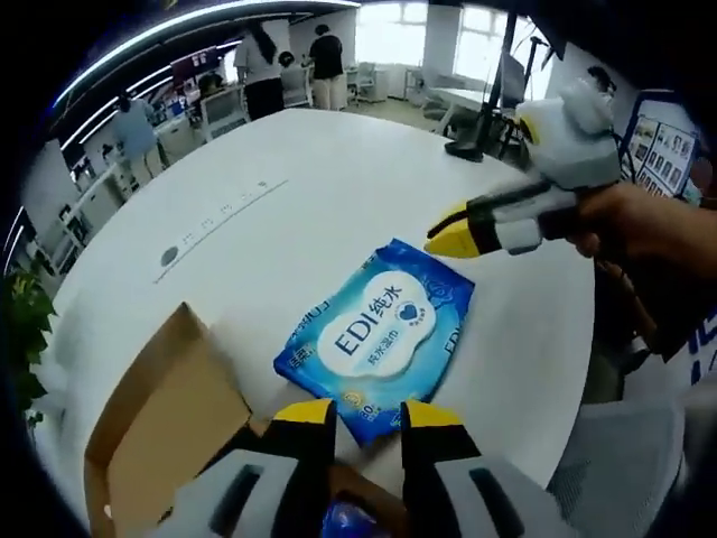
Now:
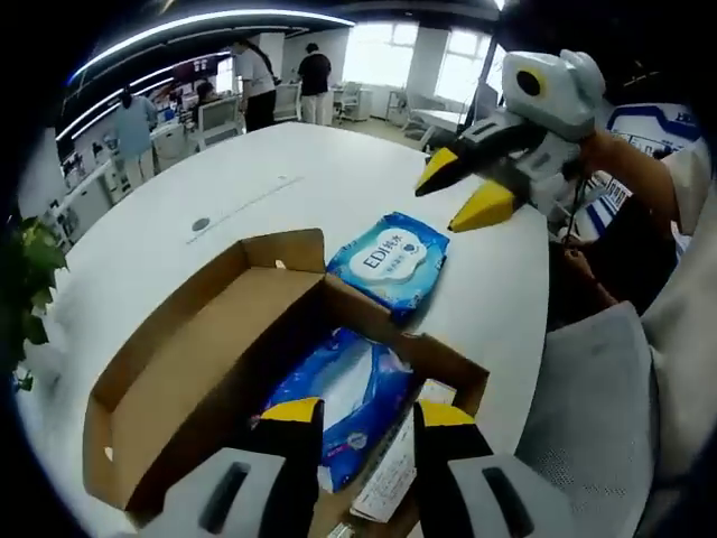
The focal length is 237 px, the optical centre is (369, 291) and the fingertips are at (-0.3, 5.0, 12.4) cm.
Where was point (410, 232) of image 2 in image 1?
[414, 278]
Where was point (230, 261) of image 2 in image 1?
[177, 331]
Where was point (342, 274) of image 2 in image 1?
[304, 361]
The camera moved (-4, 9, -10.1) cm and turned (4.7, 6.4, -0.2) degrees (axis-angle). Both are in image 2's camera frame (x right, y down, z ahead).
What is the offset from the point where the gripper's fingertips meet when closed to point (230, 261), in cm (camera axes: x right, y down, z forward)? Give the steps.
In image 1: (177, 331)
Lens distortion: too large to triangulate
Depth ≈ 25.7 cm
Right of the camera ≈ -17.4 cm
Down from the camera ≈ -3.8 cm
Offset = (right, down, depth) - fingertips = (-17.4, -3.8, 25.7) - (-0.3, 5.0, 12.4) = (-17.1, -8.8, 13.3) cm
If I closed now, would that point be between the fingertips? no
